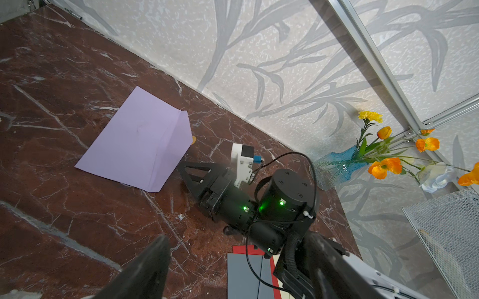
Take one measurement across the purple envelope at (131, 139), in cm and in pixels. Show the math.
Real size ~ 14.4 cm
Edges: (108, 123), (174, 168)
Size in the image = sqrt((174 - 108)**2 + (168 - 123)**2) = 80 px
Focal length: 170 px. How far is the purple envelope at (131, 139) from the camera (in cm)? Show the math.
Depth = focal length * real size / size in the image = 170 * 14.4 / 80 = 30.6 cm
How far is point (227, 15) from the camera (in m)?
0.425
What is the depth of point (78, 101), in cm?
30.1
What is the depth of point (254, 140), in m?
0.598
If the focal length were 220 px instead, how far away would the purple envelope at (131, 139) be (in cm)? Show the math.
Depth = focal length * real size / size in the image = 220 * 14.4 / 80 = 39.6 cm
